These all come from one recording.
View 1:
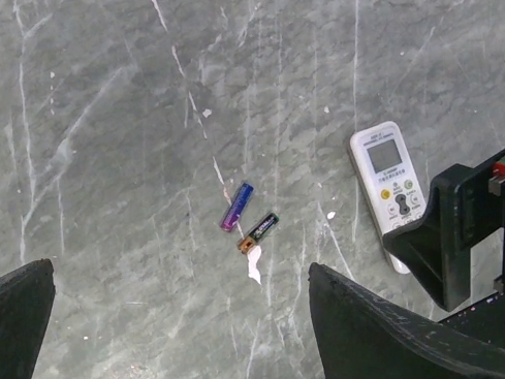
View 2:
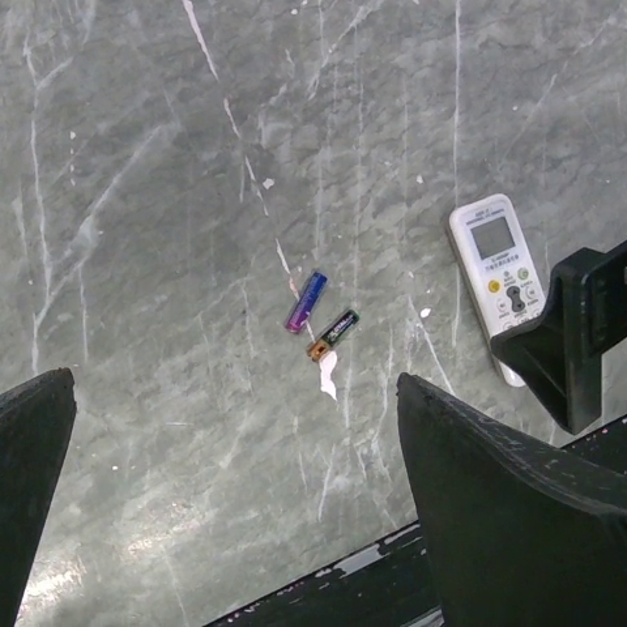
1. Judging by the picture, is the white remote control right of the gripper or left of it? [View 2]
right
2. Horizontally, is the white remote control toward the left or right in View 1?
right
